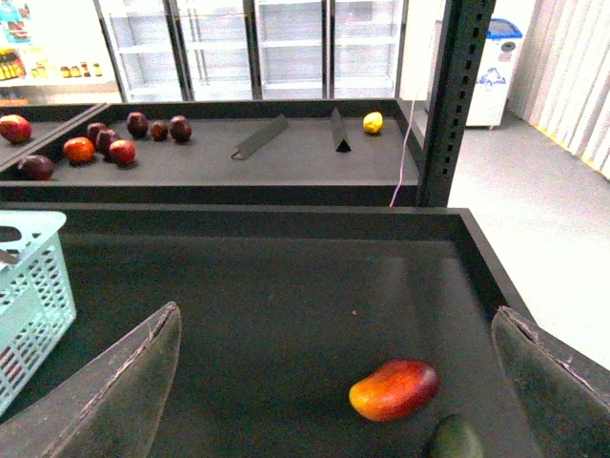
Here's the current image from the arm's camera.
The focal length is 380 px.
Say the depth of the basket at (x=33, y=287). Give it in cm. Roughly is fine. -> It's 52 centimeters away.
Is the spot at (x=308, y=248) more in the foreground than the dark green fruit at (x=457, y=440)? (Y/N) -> N
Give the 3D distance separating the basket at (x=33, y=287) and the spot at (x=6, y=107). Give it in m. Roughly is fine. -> I get 1.47 meters.
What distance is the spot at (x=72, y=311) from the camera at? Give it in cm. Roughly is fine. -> About 62 centimeters.
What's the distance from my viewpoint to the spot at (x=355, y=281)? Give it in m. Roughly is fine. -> 0.72 meters.
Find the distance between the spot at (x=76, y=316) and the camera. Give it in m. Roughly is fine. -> Its depth is about 0.64 meters.
